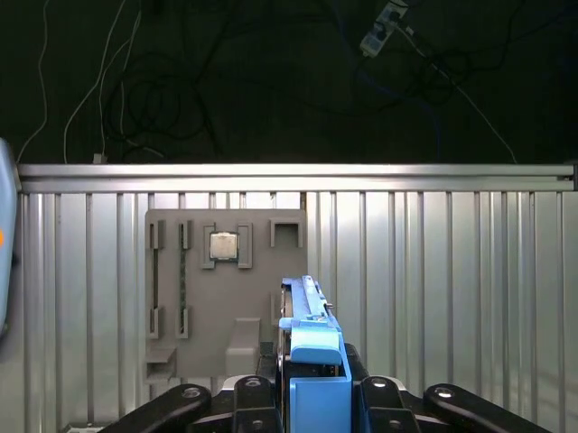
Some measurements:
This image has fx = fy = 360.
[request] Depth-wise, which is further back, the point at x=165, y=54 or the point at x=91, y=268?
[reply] My answer is the point at x=165, y=54.
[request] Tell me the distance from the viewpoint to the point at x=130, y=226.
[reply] It's roughly 465 millimetres from the lens.
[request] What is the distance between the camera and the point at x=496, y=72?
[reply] That's 1356 millimetres.
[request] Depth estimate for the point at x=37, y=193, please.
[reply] Looks like 459 millimetres.
